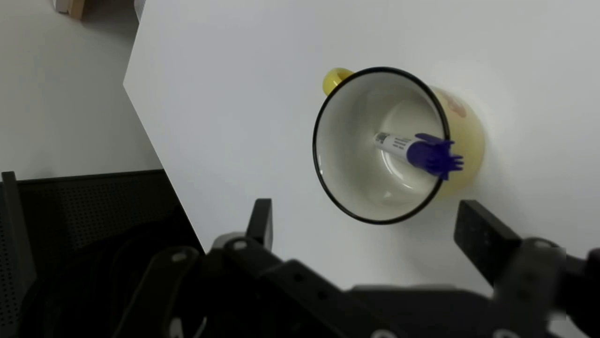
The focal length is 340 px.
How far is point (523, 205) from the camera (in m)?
0.238
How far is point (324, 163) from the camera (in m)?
0.247
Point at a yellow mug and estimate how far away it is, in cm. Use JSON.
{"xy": [380, 100], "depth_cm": 25.9}
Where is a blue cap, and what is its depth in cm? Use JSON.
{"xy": [430, 156], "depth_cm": 18.5}
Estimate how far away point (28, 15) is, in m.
1.021
